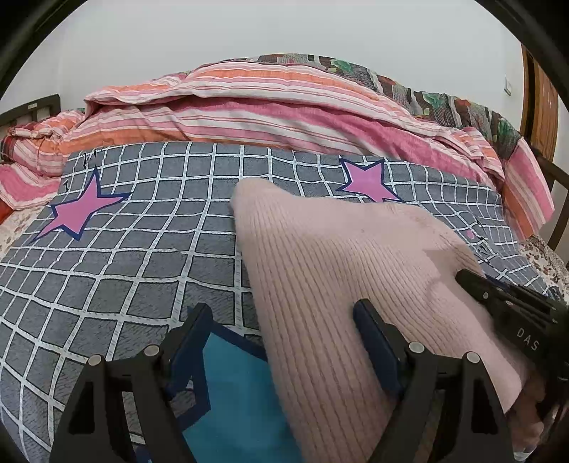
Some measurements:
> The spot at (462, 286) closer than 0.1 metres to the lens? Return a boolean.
false
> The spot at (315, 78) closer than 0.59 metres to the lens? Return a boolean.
true
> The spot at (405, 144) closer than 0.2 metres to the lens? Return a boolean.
false
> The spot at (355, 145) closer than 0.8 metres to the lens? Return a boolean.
true
